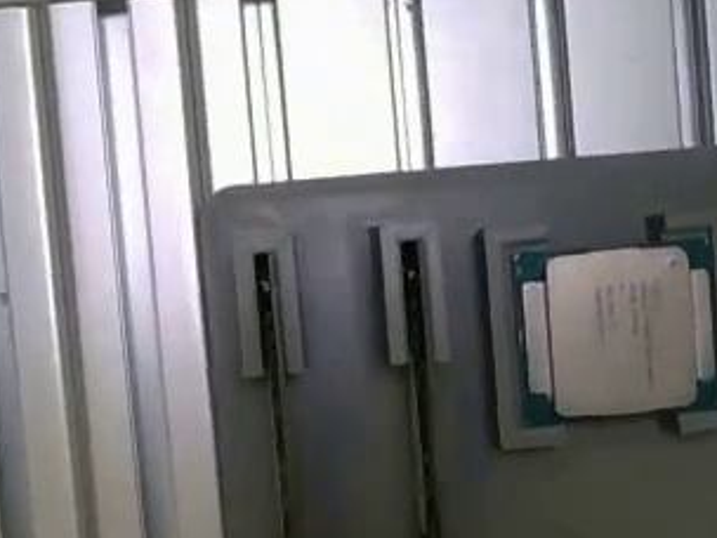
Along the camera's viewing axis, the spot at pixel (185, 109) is 25.8 cm out.
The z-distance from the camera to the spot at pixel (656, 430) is 25.7 cm.
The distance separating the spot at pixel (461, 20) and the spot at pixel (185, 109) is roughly 8.0 cm.
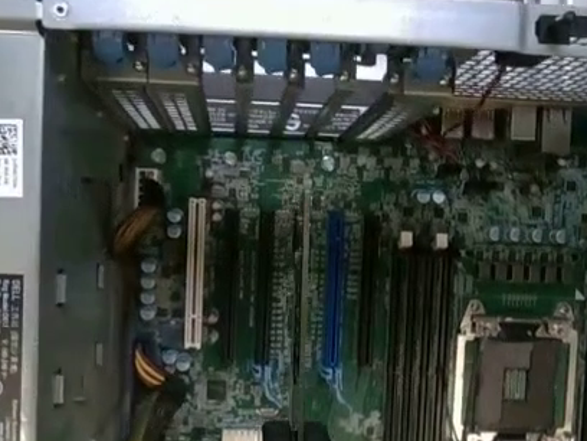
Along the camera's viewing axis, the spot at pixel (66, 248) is 21.3 cm out.
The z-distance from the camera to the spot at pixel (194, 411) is 32.9 cm.
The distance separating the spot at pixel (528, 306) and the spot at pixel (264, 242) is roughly 16.7 cm.
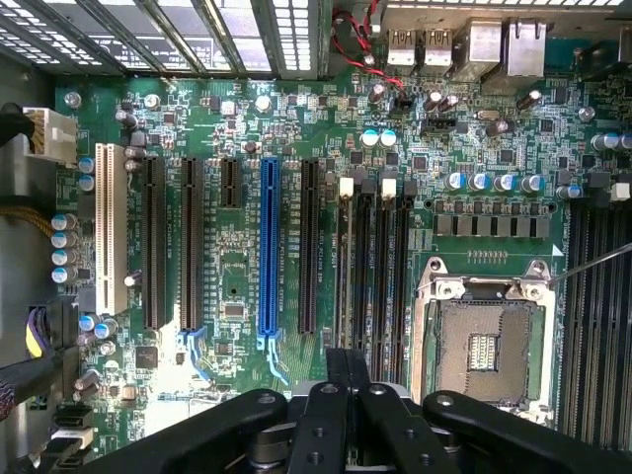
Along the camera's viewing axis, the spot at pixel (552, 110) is 20.4 cm out.
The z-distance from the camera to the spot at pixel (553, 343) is 21.0 cm.
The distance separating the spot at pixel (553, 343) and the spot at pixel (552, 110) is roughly 12.5 cm.
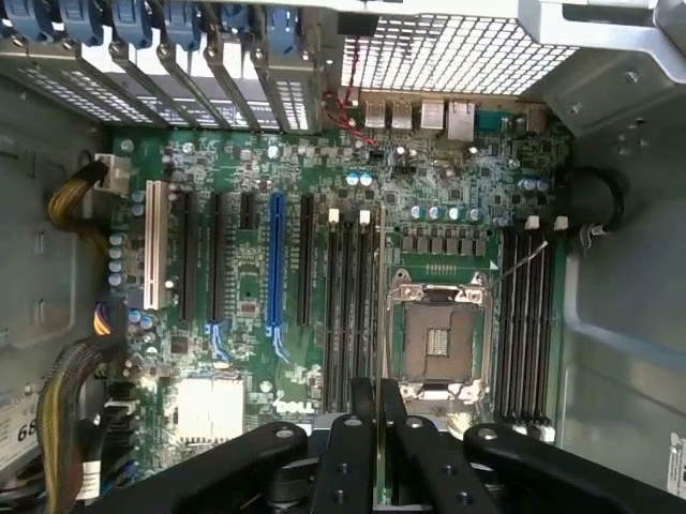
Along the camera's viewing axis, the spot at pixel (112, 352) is 23.4 cm out.
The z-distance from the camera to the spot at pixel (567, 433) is 29.5 cm.
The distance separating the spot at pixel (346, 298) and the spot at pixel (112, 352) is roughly 14.9 cm.
